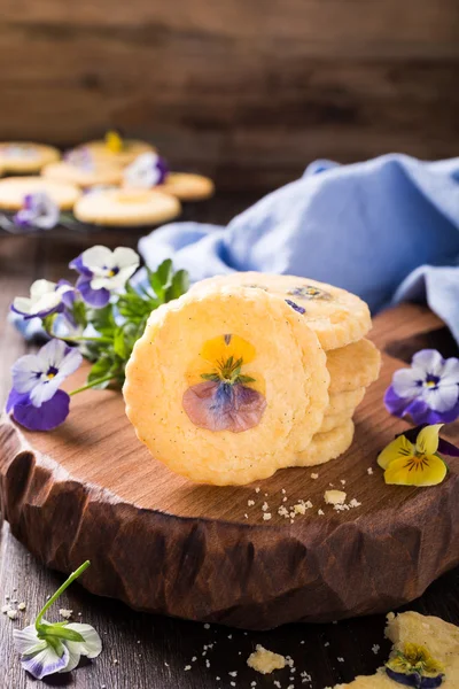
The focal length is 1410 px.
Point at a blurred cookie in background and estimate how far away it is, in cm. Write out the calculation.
Location: (126, 208)
Edges: (74, 208), (180, 207)
Span in pixels = √((180 - 74)² + (208 - 207)²) = 106 px
Actual span ≈ 6.3 cm
Depth = focal length · actual span / span in pixels = 1410 · 6.3 / 106 = 83.8 cm
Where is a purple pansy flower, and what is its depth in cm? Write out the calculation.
Location: (43, 386)
Edges: (26, 427), (60, 340)
Span in pixels = √((60 - 26)² + (427 - 340)²) = 93 px
Actual span ≈ 3.5 cm
Depth = focal length · actual span / span in pixels = 1410 · 3.5 / 93 = 53.1 cm
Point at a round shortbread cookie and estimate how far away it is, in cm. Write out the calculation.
Location: (231, 410)
Edges: (125, 401), (327, 371)
Span in pixels = √((327 - 125)² + (401 - 371)²) = 204 px
Actual span ≈ 6.8 cm
Depth = focal length · actual span / span in pixels = 1410 · 6.8 / 204 = 47.0 cm
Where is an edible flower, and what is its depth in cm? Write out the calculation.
Location: (56, 640)
Edges: (31, 673), (90, 563)
Span in pixels = √((90 - 31)² + (673 - 563)²) = 125 px
Actual span ≈ 4.0 cm
Depth = focal length · actual span / span in pixels = 1410 · 4.0 / 125 = 45.1 cm
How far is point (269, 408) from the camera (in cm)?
46.8
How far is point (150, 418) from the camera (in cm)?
47.1
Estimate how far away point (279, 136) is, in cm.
114.1
